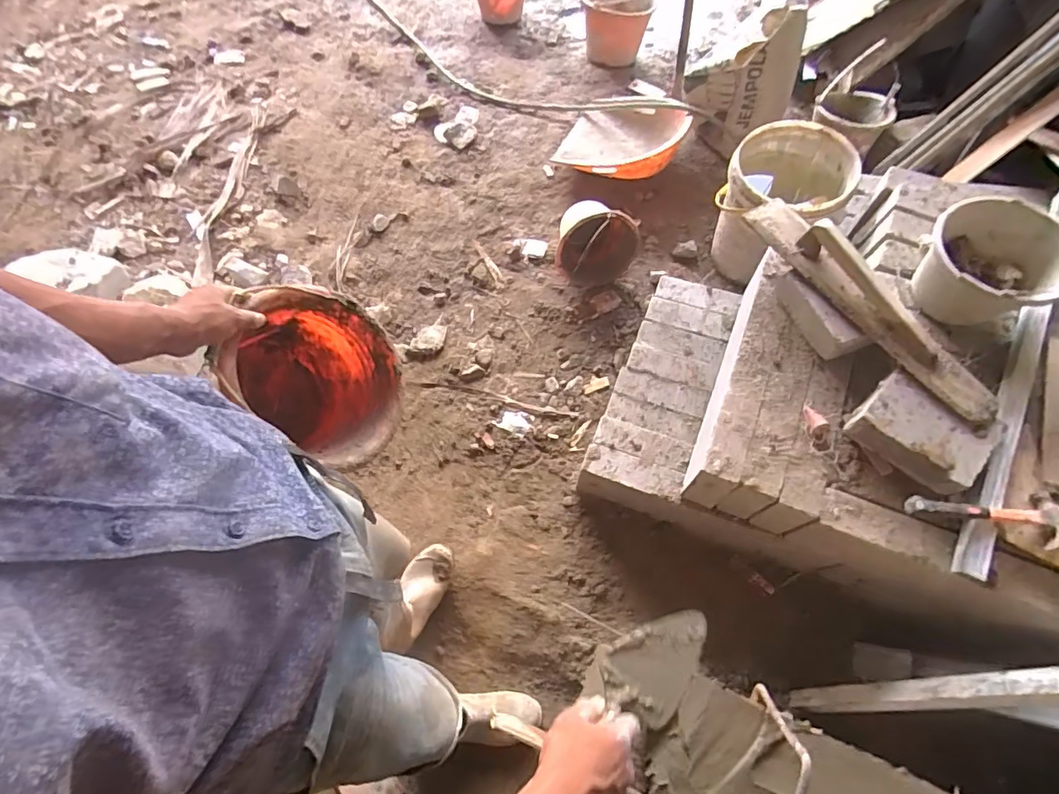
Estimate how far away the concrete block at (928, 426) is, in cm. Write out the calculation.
Opposite edges: (864, 400), (982, 470)
Actual span ≈ 25.4 cm
Span in the image = √((982 − 864)² + (470 − 400)²) = 137 px
Focal length ≈ 520 px
Depth = focal length × actual span / span in the image = 520 × 25.4 / 137 = 96.4 cm
